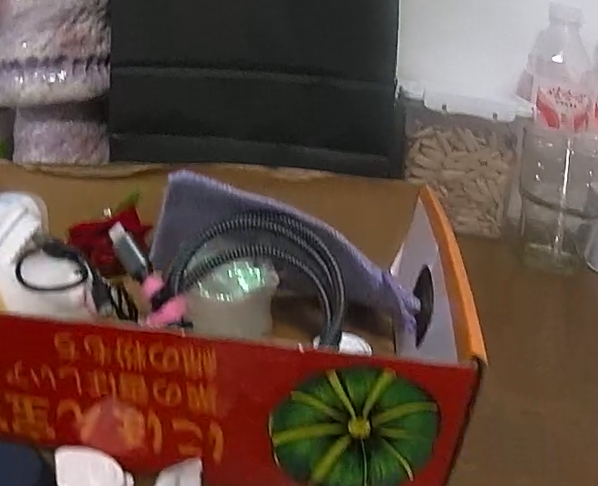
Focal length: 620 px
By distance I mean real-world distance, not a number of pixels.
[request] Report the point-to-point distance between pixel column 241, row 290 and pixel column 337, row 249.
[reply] 0.052 m
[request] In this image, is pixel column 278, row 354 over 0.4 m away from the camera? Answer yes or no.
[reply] No
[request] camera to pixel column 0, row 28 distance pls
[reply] 0.537 m
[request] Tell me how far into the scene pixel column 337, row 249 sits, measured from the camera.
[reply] 0.311 m
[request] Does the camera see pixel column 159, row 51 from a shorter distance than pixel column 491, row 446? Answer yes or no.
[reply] No
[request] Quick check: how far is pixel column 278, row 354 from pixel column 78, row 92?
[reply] 0.450 m
